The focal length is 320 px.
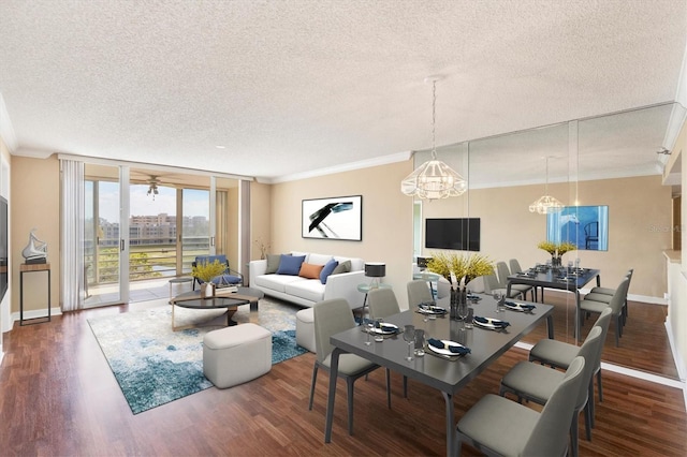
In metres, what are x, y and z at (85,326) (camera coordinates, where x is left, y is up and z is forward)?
(3.63, -1.38, 4.48)

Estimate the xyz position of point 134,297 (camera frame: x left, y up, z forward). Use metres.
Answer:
(4.03, -1.34, 6.15)

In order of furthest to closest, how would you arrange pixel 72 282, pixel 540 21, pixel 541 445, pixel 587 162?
pixel 72 282, pixel 587 162, pixel 540 21, pixel 541 445

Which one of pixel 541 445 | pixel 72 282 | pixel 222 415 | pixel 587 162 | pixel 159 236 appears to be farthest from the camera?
pixel 159 236

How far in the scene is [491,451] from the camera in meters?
1.46

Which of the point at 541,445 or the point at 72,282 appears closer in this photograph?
the point at 541,445

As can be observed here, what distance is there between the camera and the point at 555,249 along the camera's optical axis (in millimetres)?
3676

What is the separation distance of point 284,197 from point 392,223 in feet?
10.7

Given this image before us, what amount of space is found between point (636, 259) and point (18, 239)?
26.4 ft

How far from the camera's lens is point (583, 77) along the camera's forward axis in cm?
245

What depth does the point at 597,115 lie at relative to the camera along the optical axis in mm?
3273

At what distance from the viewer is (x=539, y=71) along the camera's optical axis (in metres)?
2.36

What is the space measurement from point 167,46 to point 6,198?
4086 mm

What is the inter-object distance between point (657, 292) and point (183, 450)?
176 inches

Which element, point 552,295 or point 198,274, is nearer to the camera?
point 552,295

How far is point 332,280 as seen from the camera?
483cm

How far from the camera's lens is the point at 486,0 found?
162 cm

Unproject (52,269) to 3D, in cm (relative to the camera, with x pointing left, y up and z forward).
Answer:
(468, -66, 512)

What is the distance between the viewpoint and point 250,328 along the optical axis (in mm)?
3213

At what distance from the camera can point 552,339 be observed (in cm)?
279

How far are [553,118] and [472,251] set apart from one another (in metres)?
1.86

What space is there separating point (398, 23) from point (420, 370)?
6.25 feet

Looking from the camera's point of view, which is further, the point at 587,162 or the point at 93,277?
the point at 93,277
